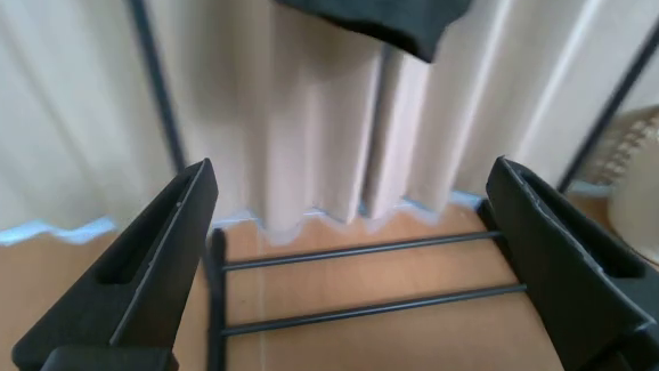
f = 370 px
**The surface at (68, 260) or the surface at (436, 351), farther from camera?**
the surface at (68, 260)

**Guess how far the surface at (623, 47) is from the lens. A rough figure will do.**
approx. 84 cm

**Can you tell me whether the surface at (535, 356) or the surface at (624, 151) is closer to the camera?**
the surface at (535, 356)

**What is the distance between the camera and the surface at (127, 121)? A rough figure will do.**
approx. 82 cm

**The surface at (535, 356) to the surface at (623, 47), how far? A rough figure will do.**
approx. 72 cm

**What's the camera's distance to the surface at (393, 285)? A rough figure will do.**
approx. 92 cm

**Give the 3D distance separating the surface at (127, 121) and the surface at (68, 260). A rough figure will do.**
approx. 44 cm

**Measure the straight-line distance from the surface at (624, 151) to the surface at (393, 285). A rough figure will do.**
approx. 80 cm

